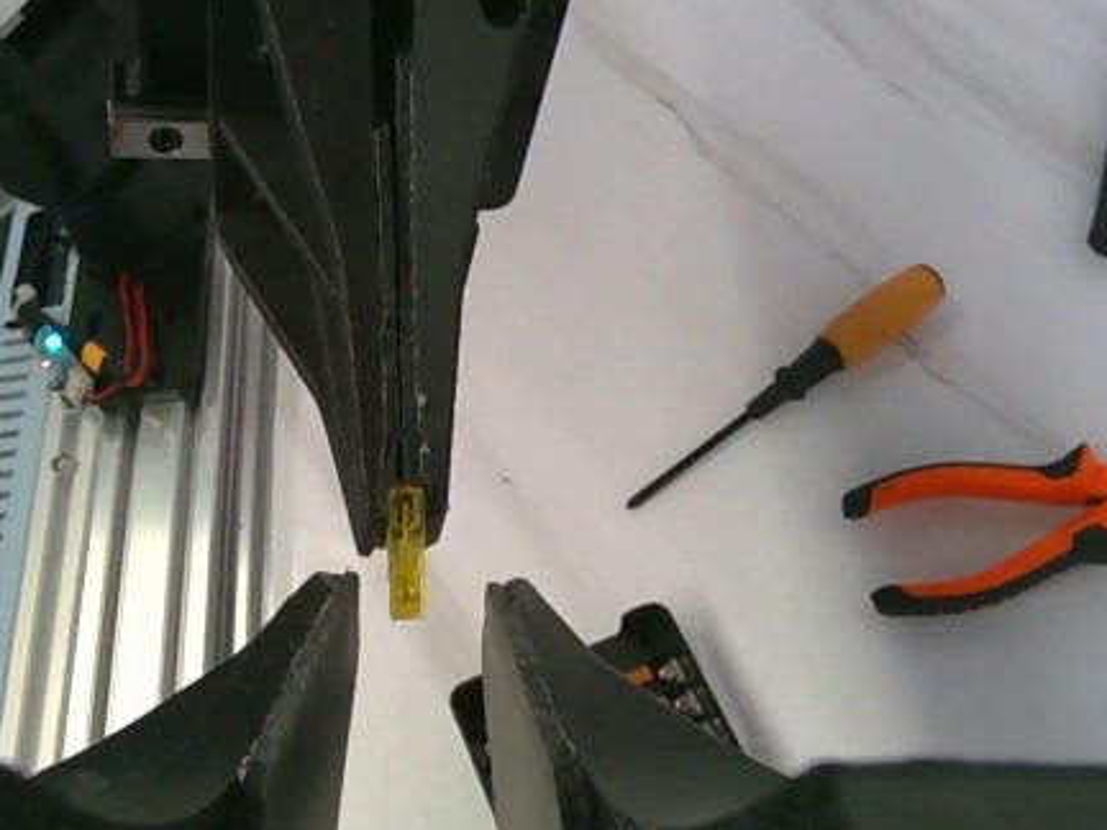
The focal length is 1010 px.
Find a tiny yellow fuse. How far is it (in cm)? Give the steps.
Position in the image: (406, 539)
Edges: (406, 485), (406, 618)
Size in pixels = 618 − 485 = 133 px
True size ≈ 2.0 cm
Depth = focal length × true size / size in pixels = 1010 × 2.0 / 133 = 15.2 cm
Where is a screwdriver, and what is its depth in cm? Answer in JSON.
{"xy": [887, 313], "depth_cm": 40.9}
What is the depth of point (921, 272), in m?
0.41
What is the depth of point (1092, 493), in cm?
36.2
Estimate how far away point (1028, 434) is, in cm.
39.5
